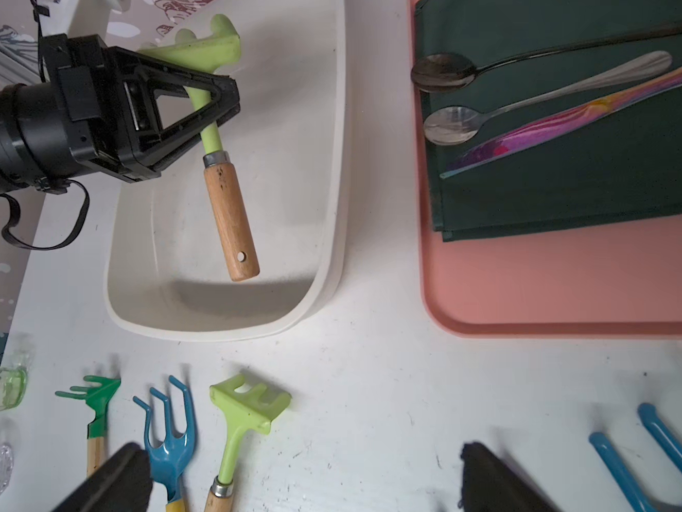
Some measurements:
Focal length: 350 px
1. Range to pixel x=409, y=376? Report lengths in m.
0.292 meters
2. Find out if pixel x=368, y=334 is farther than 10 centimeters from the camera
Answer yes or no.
Yes
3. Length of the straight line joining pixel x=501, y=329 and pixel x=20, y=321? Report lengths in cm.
73.2 centimeters
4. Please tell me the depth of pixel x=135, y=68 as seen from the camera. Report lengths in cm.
19.4 centimeters
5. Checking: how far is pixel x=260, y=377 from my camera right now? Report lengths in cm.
34.1 centimeters
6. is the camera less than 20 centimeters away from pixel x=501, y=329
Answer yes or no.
No
